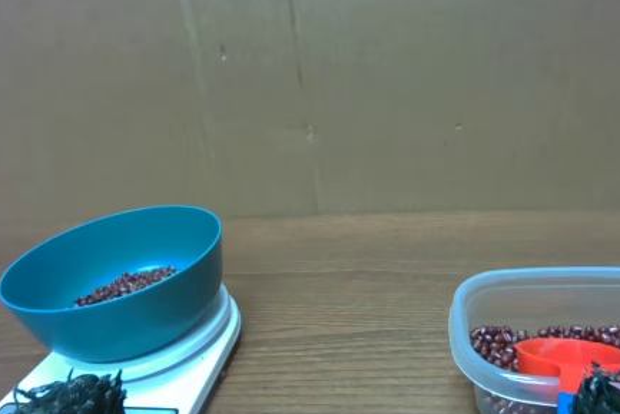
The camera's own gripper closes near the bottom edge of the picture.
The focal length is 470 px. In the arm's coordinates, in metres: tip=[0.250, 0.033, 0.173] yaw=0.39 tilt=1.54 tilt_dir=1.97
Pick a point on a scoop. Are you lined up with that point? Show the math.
Scoop: pixel (563, 358)
Spot straight below the gripper: below the picture
Gap right in the picture ~ 0.115 m
Gap up in the picture ~ 0.145 m
Picture right, in the arm's axes = (cos(yaw), sin(yaw)) = (cos(0.39), sin(0.39)) = (0.925, 0.380)
Picture up, in the arm's axes = (-sin(yaw), cos(yaw)) = (-0.380, 0.925)
Move = gap right * picture right + gap up * picture up = 0.115 * (0.925, 0.380) + 0.145 * (-0.380, 0.925) = (0.051, 0.178) m
Target = tip + move = (0.250, 0.033) + (0.051, 0.178) = (0.301, 0.211) m
Length of the move = sqrt(0.051**2 + 0.178**2) = 0.185 m
Lined up (within 0.02 m)? 0.185 >= 0.02, so no
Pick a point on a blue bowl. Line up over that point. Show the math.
Blue bowl: pixel (146, 238)
Spot straight below the gripper: below the picture
Gap right in the picture ~ -0.210 m
Gap up in the picture ~ 0.326 m
Picture right, in the arm's axes = (cos(yaw), sin(yaw)) = (cos(0.39), sin(0.39)) = (0.925, 0.380)
Picture up, in the arm's axes = (-sin(yaw), cos(yaw)) = (-0.380, 0.925)
Move = gap right * picture right + gap up * picture up = -0.210 * (0.925, 0.380) + 0.326 * (-0.380, 0.925) = (-0.318, 0.222) m
Target = tip + move = (0.250, 0.033) + (-0.318, 0.222) = (-0.068, 0.255) m
Length of the move = sqrt((-0.318)**2 + 0.222**2) = 0.388 m
Lined up before the move (within 0.02 m)? 0.388 >= 0.02, so no
